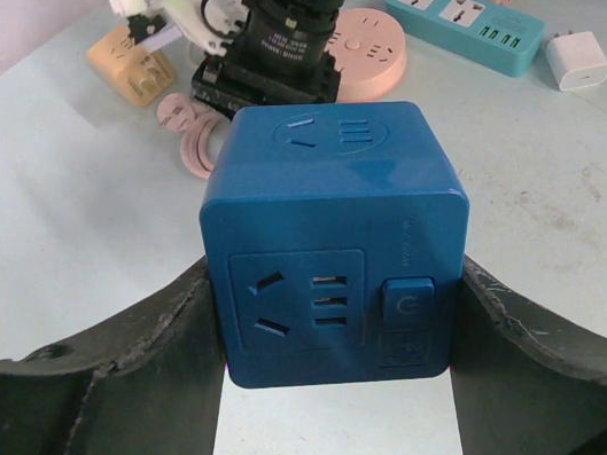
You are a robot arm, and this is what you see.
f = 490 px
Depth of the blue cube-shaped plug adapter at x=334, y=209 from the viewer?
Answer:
4.1 inches
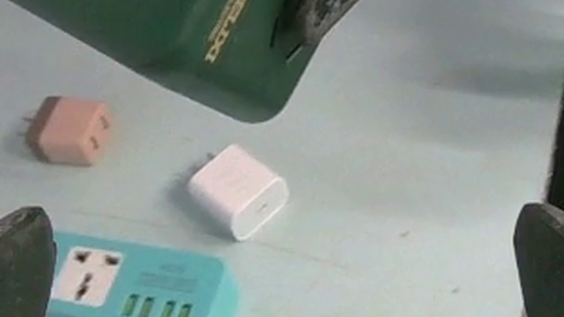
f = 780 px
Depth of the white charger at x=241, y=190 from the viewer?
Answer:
18.1 inches
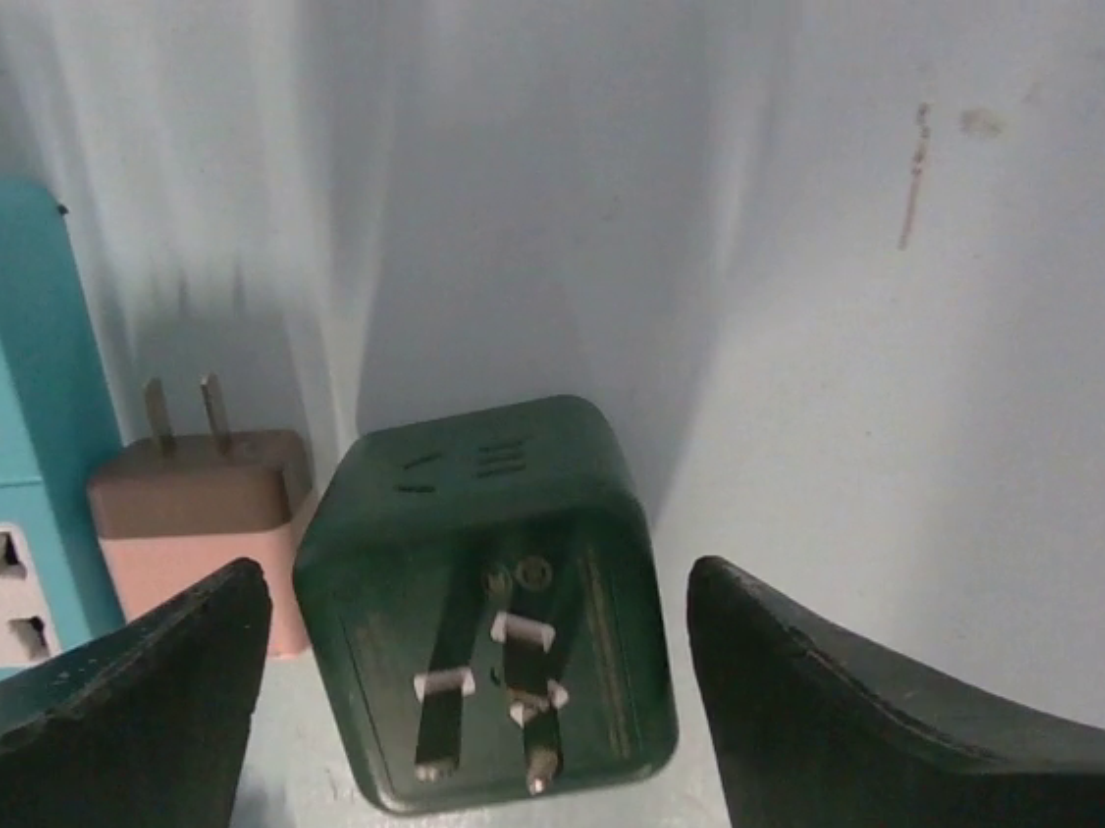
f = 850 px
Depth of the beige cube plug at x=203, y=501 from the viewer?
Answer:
6.6 inches
